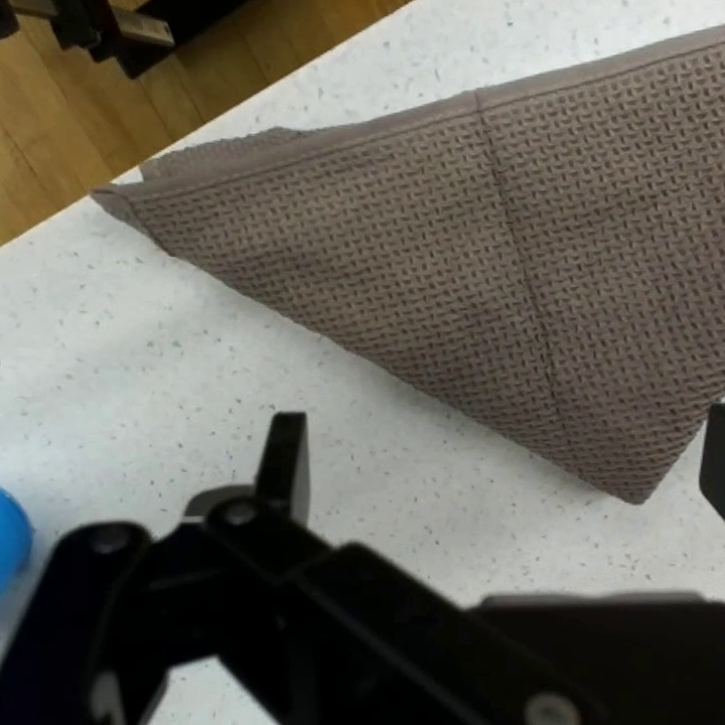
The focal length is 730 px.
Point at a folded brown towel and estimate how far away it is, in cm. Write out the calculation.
Location: (524, 243)
Endpoints: (536, 75), (640, 503)
Size in pixels = sqrt((640 - 536)^2 + (503 - 75)^2) = 440 px
Real size: about 17.5 cm
Distance from the camera = focal length * real size / size in pixels = 730 * 17.5 / 440 = 29.0 cm
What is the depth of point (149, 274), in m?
0.324
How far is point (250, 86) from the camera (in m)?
1.125
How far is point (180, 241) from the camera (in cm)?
28.9
